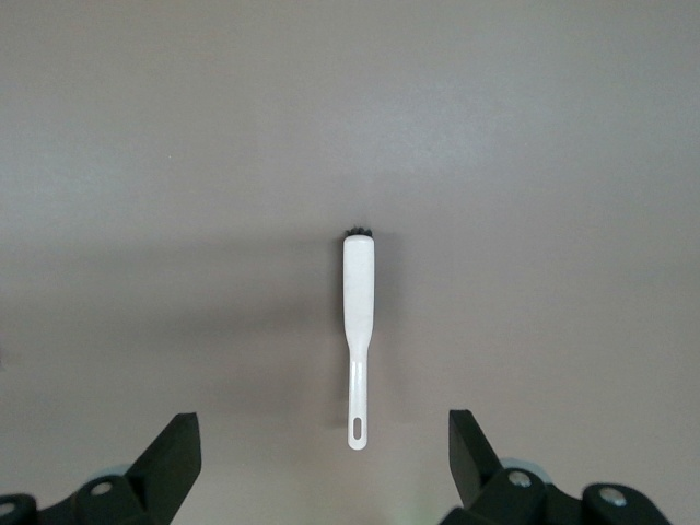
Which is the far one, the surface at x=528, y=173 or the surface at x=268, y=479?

The more distant is the surface at x=268, y=479.

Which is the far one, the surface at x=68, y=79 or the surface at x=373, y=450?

The more distant is the surface at x=373, y=450.

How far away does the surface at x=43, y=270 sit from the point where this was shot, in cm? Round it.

Roughly 59 cm from the viewpoint.

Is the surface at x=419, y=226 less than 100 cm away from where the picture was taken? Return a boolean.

True

